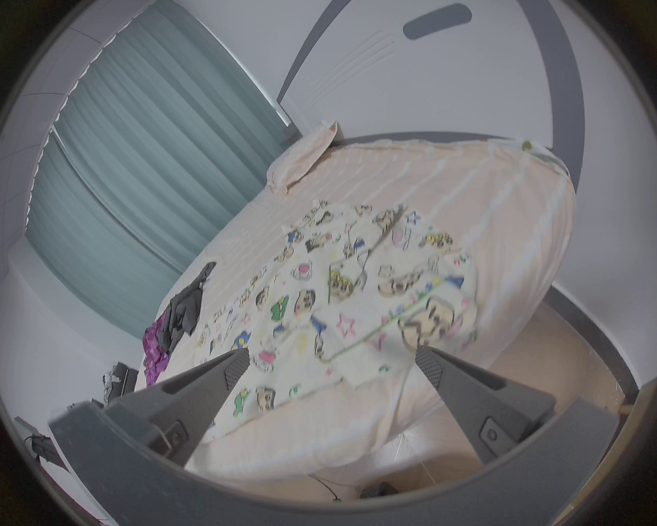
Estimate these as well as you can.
Tell me by how much point (x=292, y=121) is farther from the camera than point (x=319, y=177). Tell me briefly. About 17.0 in.
How much is the distance from point (x=309, y=343) to point (x=369, y=276)? Tell me briefly. roughly 4.8 in
I'm trying to figure out if point (x=369, y=276) or point (x=345, y=337) is closer to the camera. Which? Answer in a sentence. Point (x=345, y=337) is nearer.
How far does point (x=319, y=362) lie from the point of view of this shot? Tell me briefly. Somewhere near 7.6 in.
Is point (x=295, y=261) set back farther from the camera than point (x=309, y=343)? yes
distance from point (x=345, y=337) to point (x=319, y=177)? Answer in a sentence. It comes to 24.3 in.
